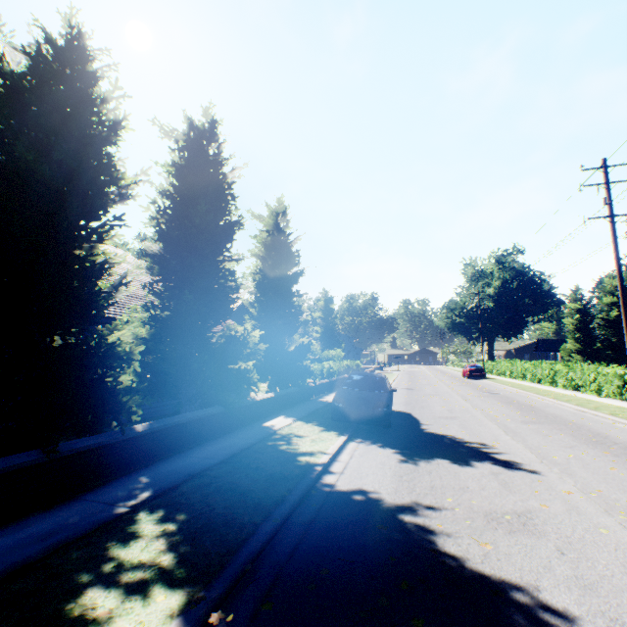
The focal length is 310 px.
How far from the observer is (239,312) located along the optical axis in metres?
48.8

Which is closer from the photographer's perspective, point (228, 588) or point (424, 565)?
point (228, 588)

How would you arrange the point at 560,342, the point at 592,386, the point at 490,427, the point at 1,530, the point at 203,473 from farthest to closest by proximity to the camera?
1. the point at 560,342
2. the point at 592,386
3. the point at 490,427
4. the point at 203,473
5. the point at 1,530

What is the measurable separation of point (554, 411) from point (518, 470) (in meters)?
9.49

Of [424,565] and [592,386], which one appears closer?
[424,565]

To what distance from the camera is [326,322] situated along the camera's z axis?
62.4 meters

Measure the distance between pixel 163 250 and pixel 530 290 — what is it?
66.3m

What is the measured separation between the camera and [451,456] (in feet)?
23.6

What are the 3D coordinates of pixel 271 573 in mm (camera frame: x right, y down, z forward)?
(-435, 2716, 3273)

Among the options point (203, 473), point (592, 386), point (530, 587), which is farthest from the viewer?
point (592, 386)

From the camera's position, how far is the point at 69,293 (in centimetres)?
532

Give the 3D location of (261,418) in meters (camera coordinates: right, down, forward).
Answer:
(-1.84, 3.69, 10.98)

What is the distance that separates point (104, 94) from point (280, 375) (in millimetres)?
12498

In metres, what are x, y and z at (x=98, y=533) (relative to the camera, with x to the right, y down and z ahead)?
(-2.60, 2.66, 3.79)

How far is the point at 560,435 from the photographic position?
30.2 ft

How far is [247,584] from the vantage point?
3.12m

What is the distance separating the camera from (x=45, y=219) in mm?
5672

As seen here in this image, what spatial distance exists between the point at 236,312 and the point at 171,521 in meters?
45.1

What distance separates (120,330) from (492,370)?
45.2m

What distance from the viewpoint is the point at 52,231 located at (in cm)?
630

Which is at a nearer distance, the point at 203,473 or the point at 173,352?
the point at 203,473

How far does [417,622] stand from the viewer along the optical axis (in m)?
2.65

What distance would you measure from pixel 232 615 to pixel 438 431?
27.7ft
